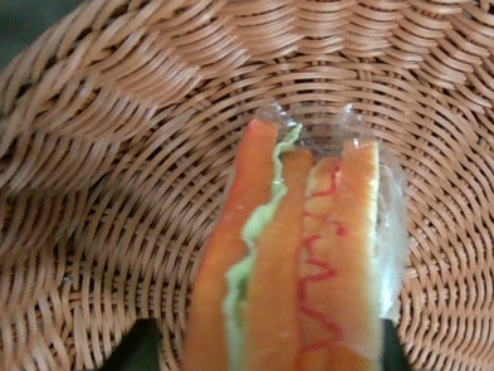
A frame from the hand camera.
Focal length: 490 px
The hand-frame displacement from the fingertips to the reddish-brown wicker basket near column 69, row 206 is 7.7 centimetres left, 3.9 centimetres up and 2.9 centimetres forward.
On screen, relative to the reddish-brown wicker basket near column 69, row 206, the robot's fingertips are lower.
